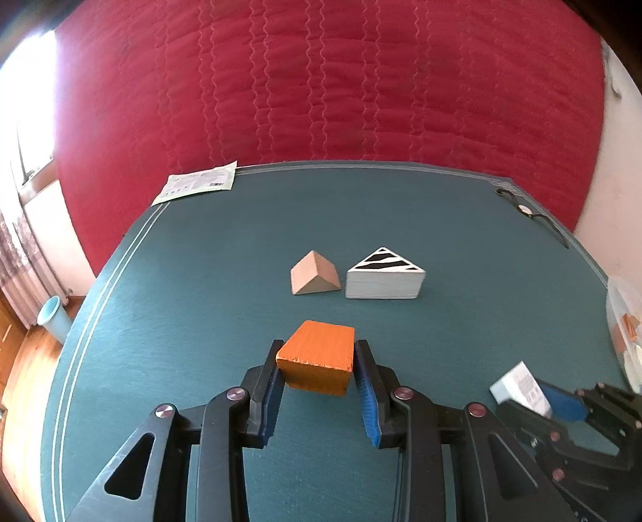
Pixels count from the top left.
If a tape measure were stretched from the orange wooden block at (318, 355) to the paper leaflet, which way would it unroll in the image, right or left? left
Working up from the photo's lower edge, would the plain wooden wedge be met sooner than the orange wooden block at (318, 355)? no
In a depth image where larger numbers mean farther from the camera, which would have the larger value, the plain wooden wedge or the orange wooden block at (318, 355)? the plain wooden wedge
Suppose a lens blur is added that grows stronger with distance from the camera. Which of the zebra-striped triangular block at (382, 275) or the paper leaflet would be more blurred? the paper leaflet
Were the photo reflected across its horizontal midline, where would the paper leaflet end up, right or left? left
